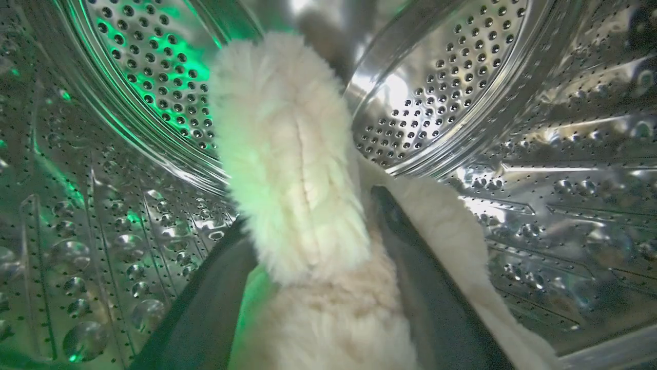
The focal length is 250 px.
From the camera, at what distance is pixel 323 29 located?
0.248m

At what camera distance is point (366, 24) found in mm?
247

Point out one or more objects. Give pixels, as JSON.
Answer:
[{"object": "steel drum", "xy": [436, 77]}, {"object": "plush toy", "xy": [288, 154]}]
